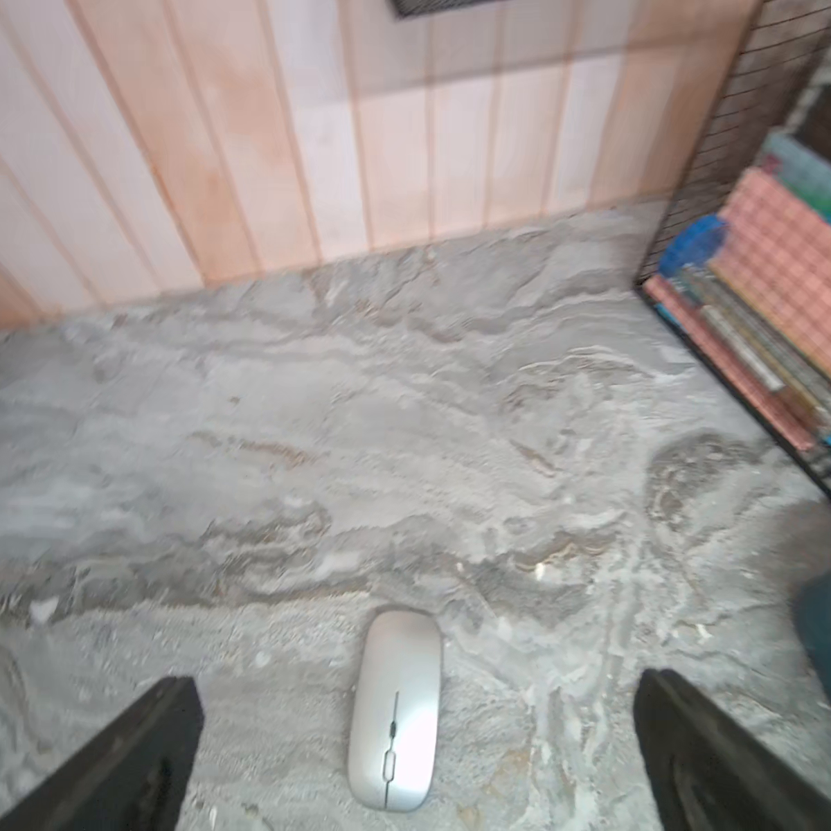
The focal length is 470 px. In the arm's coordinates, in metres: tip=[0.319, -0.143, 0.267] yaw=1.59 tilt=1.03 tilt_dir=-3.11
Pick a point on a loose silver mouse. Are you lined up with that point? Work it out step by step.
Loose silver mouse: pixel (397, 712)
Going straight down, the gripper lands at: (427, 722)
Gap right in the picture ≈ -0.019 m
Gap up in the picture ≈ 0.005 m
Picture right, in the arm's axes = (cos(yaw), sin(yaw)) = (cos(1.59), sin(1.59)) = (-0.019, 1.000)
Picture up, in the arm's axes = (-sin(yaw), cos(yaw)) = (-1.000, -0.019)
Move = gap right × picture right + gap up × picture up = -0.019 × (-0.019, 1.000) + 0.005 × (-1.000, -0.019) = (-0.005, -0.019) m
Goal = tip + move = (0.319, -0.143) + (-0.005, -0.019) = (0.314, -0.162) m
Distance to move = √((-0.005)² + (-0.019)²) = 0.01965 m
Lined up (within 0.02 m)? 0.01965 < 0.02, so yes
